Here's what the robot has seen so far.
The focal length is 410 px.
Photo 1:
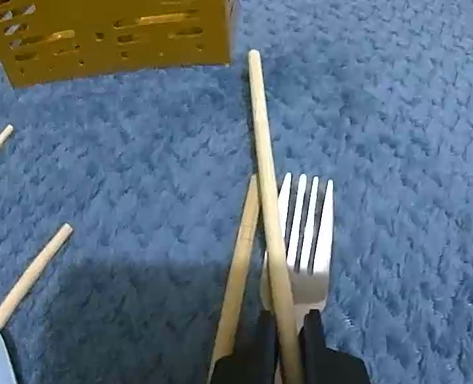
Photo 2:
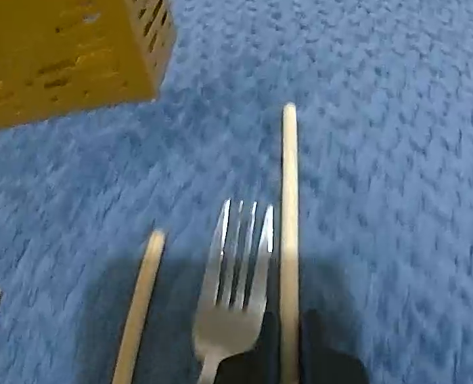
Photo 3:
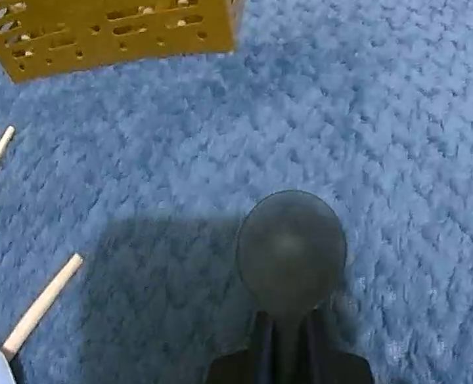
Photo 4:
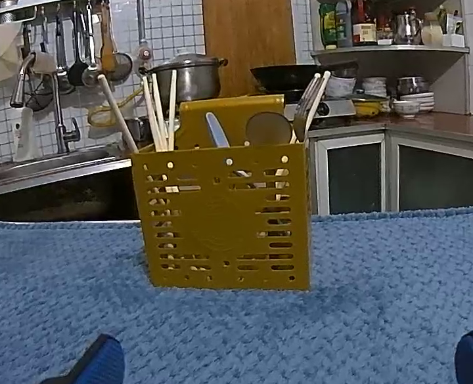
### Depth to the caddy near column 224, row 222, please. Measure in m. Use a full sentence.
Measured from the camera, the caddy near column 224, row 222 is 0.346m away.

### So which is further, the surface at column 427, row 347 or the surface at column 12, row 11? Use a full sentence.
Between the surface at column 427, row 347 and the surface at column 12, row 11, the more distant from the lens is the surface at column 12, row 11.

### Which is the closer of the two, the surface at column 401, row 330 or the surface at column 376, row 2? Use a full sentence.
Of the surface at column 401, row 330 and the surface at column 376, row 2, the one in front from the camera's view is the surface at column 401, row 330.

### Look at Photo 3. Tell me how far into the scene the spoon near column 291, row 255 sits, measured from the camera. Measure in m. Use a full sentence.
The camera depth at the spoon near column 291, row 255 is 0.128m.

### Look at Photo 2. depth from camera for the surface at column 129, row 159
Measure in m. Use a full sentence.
The camera sees the surface at column 129, row 159 at a depth of 0.186m.

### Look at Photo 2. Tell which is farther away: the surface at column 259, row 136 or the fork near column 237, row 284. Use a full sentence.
Comparing the surface at column 259, row 136 with the fork near column 237, row 284, the object at greater depth is the surface at column 259, row 136.

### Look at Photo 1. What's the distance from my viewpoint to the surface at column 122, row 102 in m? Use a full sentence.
The surface at column 122, row 102 is at a depth of 0.208m.

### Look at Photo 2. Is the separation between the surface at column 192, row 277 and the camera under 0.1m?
Nope

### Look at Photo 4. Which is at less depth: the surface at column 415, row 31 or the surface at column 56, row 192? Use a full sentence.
Depth-wise, of the surface at column 415, row 31 and the surface at column 56, row 192, the nearer is the surface at column 56, row 192.

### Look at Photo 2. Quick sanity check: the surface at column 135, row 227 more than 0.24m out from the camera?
Nope

